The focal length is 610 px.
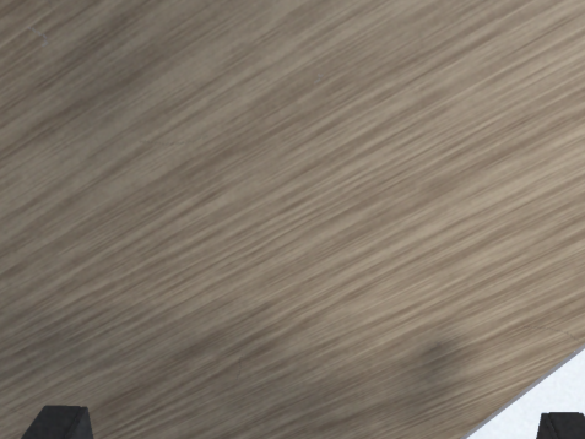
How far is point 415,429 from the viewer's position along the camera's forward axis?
0.211m

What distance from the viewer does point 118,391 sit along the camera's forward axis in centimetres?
21.1

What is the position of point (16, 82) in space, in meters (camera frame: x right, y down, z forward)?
(-0.071, -0.035, 0.167)

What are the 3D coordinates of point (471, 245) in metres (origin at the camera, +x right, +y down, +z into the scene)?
(0.053, 0.008, 0.179)

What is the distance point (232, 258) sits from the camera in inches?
7.32

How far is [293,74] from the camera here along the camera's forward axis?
160 millimetres

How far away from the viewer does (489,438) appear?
209mm

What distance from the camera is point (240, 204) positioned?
0.178 meters

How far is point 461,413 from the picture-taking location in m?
0.207

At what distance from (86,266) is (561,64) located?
14.7 cm

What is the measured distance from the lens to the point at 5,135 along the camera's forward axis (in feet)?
0.570

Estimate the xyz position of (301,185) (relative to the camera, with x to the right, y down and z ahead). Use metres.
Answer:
(0.003, -0.010, 0.174)

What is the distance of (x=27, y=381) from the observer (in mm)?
212
